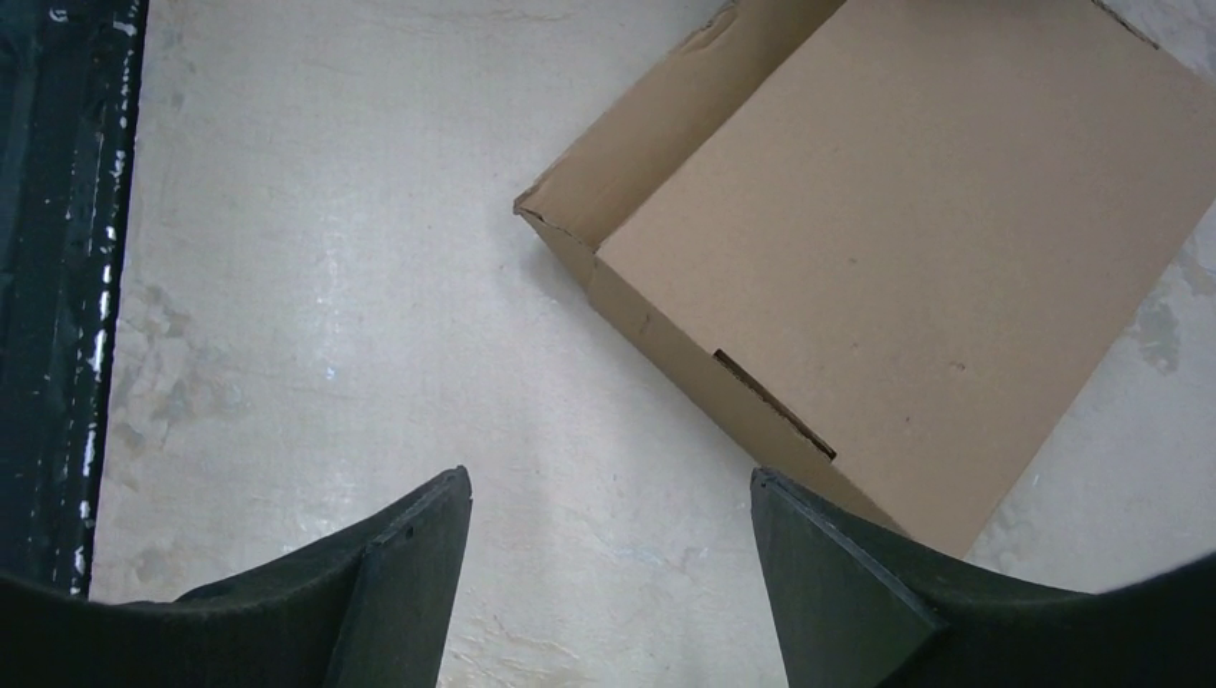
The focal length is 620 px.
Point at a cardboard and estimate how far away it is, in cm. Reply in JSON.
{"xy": [875, 207], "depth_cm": 25.7}
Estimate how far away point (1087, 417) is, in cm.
31.1
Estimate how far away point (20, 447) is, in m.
0.27
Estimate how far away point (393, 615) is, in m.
0.10
